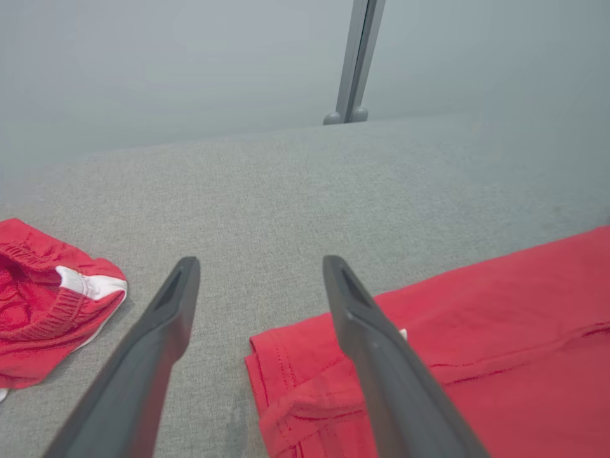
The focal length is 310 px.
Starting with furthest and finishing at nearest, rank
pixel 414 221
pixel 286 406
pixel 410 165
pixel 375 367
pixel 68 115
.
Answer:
pixel 68 115
pixel 410 165
pixel 414 221
pixel 286 406
pixel 375 367

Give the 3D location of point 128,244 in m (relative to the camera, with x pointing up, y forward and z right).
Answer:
(-0.015, 0.270, -0.160)

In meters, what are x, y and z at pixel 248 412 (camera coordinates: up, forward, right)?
(-0.115, 0.196, -0.035)

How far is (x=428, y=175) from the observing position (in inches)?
14.62

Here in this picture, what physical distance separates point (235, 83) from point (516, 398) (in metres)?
0.650

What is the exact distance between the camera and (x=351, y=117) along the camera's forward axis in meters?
0.791

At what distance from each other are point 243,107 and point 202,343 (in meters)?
0.579

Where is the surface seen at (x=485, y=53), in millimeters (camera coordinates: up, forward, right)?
(410, 761, 419)

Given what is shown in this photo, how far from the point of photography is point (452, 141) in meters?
0.434

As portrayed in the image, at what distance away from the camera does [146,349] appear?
0.221 ft

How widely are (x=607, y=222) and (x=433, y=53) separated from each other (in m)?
0.550

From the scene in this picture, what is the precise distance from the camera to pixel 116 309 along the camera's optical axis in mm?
227

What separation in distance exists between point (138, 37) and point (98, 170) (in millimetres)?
320

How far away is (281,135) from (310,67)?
1.060ft

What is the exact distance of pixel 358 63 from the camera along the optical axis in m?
0.693

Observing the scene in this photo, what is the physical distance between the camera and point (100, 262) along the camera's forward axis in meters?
0.237

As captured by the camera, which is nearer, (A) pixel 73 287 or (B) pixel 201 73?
(A) pixel 73 287

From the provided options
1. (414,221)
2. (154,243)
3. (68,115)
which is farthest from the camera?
(68,115)

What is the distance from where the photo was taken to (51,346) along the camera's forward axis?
191 millimetres

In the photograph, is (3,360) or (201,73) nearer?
(3,360)

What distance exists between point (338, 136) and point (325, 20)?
1.081 ft

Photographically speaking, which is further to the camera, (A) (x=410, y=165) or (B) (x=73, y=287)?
(A) (x=410, y=165)

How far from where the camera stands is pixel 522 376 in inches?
8.76
